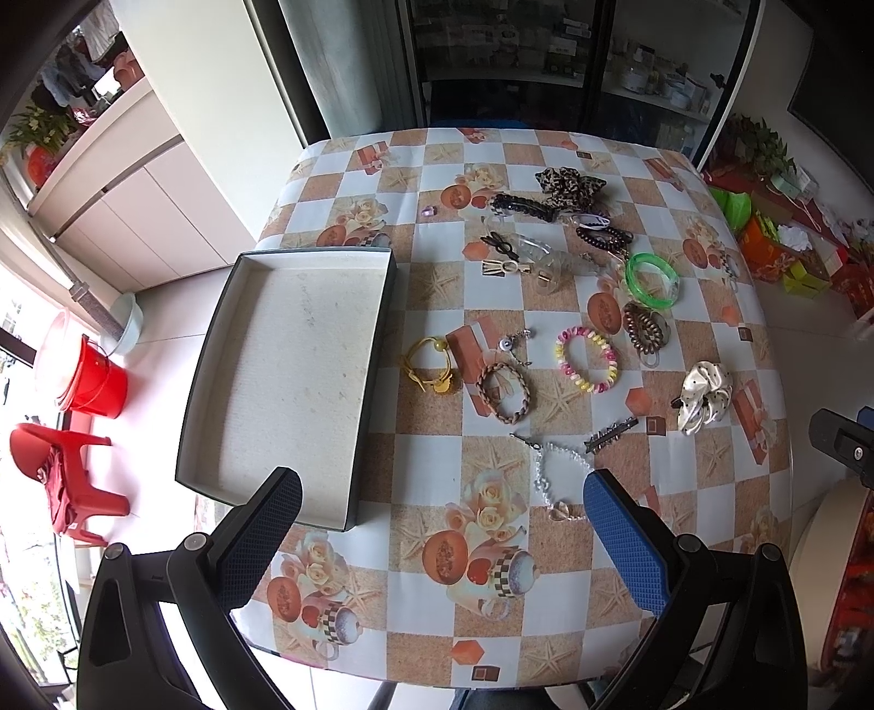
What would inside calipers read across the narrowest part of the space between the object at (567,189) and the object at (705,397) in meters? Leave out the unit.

0.225

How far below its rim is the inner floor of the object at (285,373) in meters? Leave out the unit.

0.028

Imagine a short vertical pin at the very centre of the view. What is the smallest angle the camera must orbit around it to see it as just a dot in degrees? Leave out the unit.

23

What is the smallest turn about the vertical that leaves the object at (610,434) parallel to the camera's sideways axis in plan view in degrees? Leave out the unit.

23

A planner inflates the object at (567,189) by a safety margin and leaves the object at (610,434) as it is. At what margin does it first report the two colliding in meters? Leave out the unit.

0.247

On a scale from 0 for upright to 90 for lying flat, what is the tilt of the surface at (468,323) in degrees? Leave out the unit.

90

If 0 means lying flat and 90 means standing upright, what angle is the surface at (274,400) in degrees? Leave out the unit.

3

